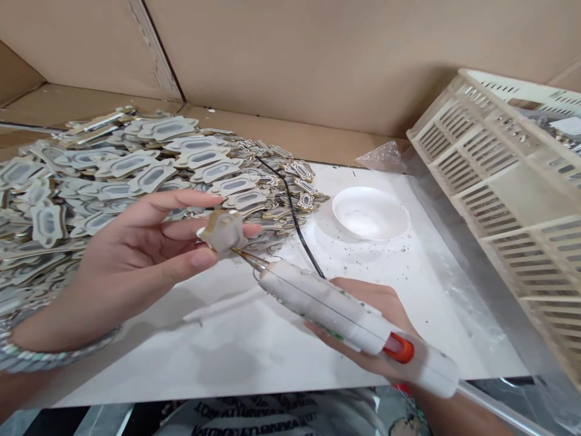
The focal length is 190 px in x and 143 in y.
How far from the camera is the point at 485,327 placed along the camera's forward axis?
0.742ft

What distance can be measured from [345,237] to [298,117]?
37.2 centimetres

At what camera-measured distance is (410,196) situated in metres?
0.352

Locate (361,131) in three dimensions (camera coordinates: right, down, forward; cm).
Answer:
(17.3, -27.6, 43.9)

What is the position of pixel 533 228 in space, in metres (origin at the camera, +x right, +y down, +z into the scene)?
(0.275, 0.016, 0.189)

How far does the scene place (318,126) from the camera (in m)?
0.440

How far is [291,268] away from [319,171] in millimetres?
311

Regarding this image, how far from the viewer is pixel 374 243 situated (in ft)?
0.924

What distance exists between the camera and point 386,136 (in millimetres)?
461

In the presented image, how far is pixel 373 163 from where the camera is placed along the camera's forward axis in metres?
0.385

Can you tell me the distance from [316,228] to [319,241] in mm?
27

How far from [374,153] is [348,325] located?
0.412 meters

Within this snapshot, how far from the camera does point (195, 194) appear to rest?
0.115 meters

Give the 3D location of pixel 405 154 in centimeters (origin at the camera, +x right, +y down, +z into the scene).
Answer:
(25.8, -18.8, 39.9)

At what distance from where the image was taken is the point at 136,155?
0.208 metres

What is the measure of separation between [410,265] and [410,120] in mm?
438

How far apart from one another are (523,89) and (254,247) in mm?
564

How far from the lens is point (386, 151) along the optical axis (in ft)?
1.249
